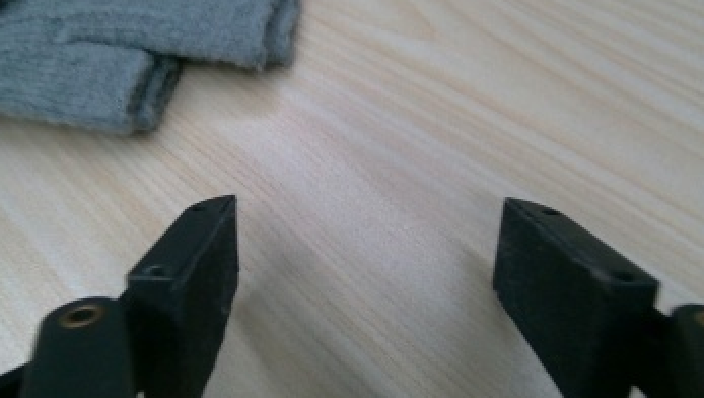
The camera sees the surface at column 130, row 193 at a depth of 12.1cm.
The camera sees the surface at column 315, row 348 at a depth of 10.5cm.
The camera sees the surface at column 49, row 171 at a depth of 12.4cm.
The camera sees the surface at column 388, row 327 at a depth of 10.8cm.
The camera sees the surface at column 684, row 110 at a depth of 13.8cm.
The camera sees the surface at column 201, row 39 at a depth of 13.2cm.
